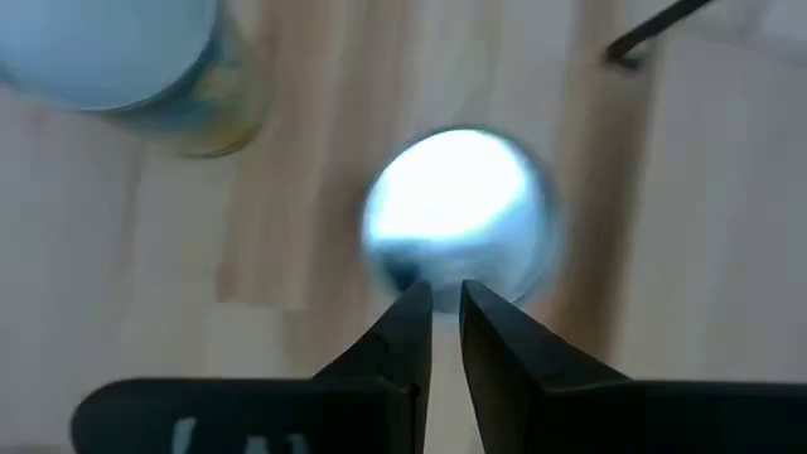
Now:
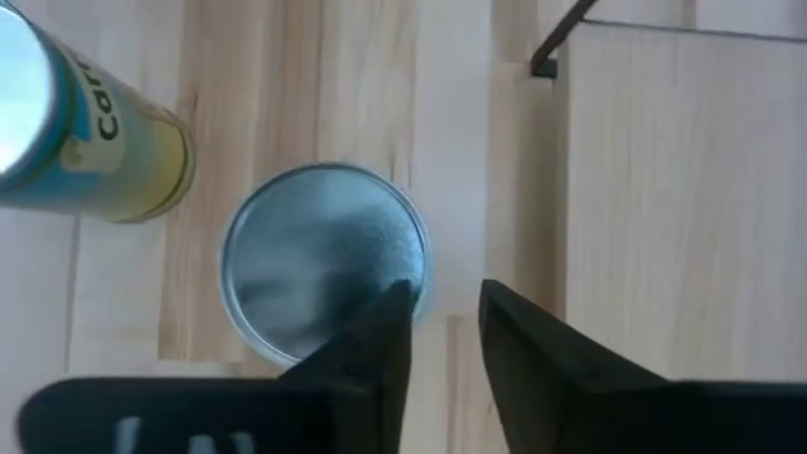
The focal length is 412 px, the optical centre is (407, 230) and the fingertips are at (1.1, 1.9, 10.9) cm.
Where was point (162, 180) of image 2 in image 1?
[247, 120]
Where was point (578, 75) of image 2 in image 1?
[665, 80]
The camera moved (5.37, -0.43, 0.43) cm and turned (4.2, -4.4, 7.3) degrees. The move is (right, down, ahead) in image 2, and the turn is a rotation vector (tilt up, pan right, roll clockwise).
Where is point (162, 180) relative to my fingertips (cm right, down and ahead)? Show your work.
In image 1: (247, 120)
Lens distortion: small
Corrected for the turn = (247, 120) rotated by (-4.2, 4.4, -7.3) degrees = (274, 172)
Shift in x = 274 − 162 = 112 px
Pixels from centre = 274 − 407 = -133 px
Depth = (focal length × move right − pixels from centre × move ahead) / shift = (412 × 5.37 − (-133) × 0.43) / 112 = (2212.44 − (-57.19)) / 112 = 2269.63 / 112 = 20.3 cm
Right of the camera = (x − centre x) × depth / focal length = (162 − 407) × 20.3 / 412 = -12.1 cm
Down from the camera = (y − centre y) × depth / focal length = (180 − 230) × 20.3 / 412 = -2.5 cm
Offset = (right, down, depth) − fingertips = (-12.1, -2.5, 20.3) − (1.1, 1.9, 10.9) = (-13.2, -4.4, 9.4) cm
Would the fingertips close on that exact spot? no
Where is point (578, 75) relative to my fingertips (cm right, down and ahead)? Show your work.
In image 1: (665, 80)
Lens distortion: small
Corrected for the turn = (665, 80) rotated by (-4.2, 4.4, -7.3) degrees = (683, 73)
Shift in x = 683 − 578 = 105 px
Pixels from centre = 683 − 407 = 276 px
Depth = (focal length × move right − pixels from centre × move ahead) / shift = (412 × 5.37 − 276 × 0.43) / 105 = (2212.44 − 118.68) / 105 = 2093.76 / 105 = 19.9 cm
Right of the camera = (x − centre x) × depth / focal length = (578 − 407) × 19.9 / 412 = 8.3 cm
Down from the camera = (y − centre y) × depth / focal length = (75 − 230) × 19.9 / 412 = -7.5 cm
Offset = (right, down, depth) − fingertips = (8.3, -7.5, 19.9) − (1.1, 1.9, 10.9) = (7.2, -9.4, 9.0) cm
Would the fingertips close on that exact spot? no
